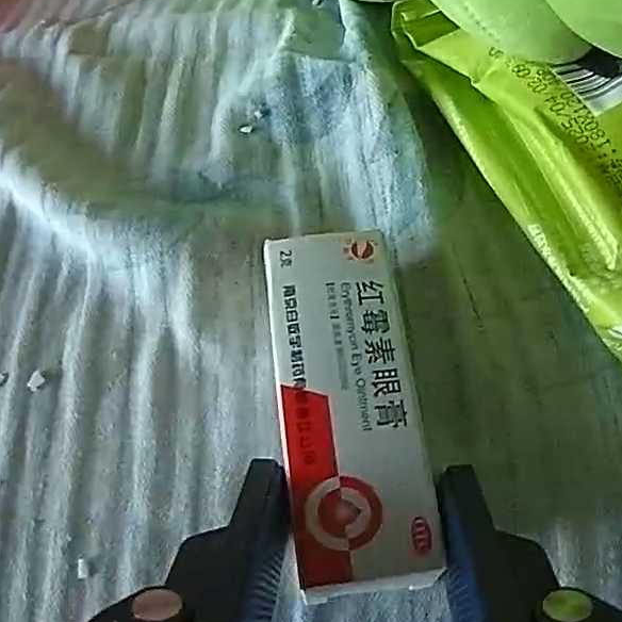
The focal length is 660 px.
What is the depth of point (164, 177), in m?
0.160
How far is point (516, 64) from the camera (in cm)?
14.9
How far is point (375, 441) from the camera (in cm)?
10.8
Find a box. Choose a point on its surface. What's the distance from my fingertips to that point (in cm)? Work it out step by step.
Where the fingertips would meet: at (356, 487), depth ≈ 13.1 cm
Box: at (350, 410), depth ≈ 11.0 cm
Ahead = object depth - fingertip depth = 11.0 - 13.1 = -2.1 cm
Right of the fingertips ≈ -0.1 cm
Down from the fingertips ≈ -1.9 cm
Distance = sqrt(ahead^2 + right^2 + down^2) = sqrt((-2.1)^2 + (-0.1)^2 + (-1.9)^2) = 2.8 cm
